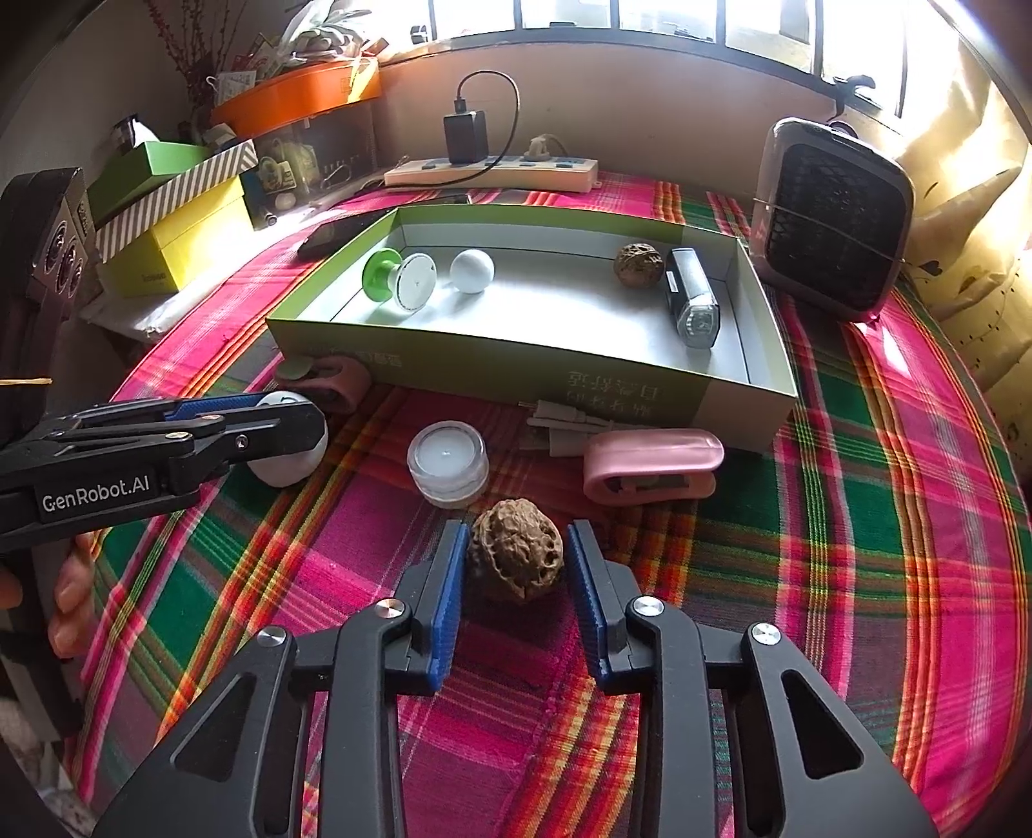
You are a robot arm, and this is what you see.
Before the grasp: does the white ball at <471, 274> fit within a 1 cm grip aperture? Answer: no
Checking: how far is the white ball at <471, 274> from my camera right now? Answer: 21.0 cm
Along the viewing direction, how far away is the small heater at <822, 222>? Answer: 16.8 cm
